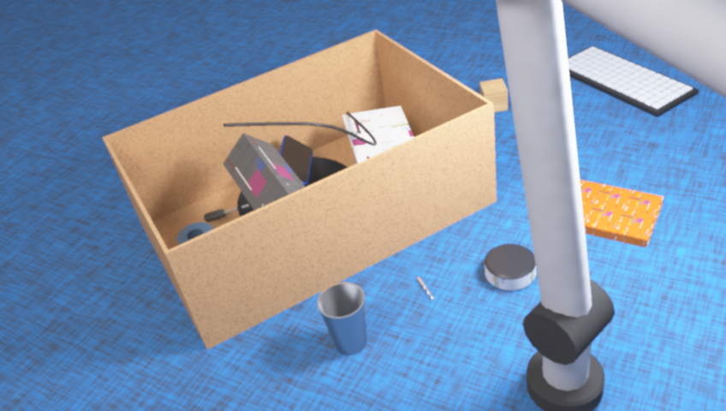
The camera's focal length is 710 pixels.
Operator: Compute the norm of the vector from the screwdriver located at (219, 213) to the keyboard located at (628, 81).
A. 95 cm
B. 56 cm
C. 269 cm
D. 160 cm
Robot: A
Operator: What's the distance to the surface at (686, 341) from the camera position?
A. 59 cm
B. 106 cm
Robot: B
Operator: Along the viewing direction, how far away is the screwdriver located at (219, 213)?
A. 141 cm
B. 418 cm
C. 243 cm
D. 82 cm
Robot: A
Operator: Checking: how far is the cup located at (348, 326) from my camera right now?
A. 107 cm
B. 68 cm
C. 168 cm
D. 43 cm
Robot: A
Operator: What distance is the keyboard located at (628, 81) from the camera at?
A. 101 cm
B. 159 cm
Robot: B
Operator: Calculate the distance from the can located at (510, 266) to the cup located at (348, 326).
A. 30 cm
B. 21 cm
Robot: A
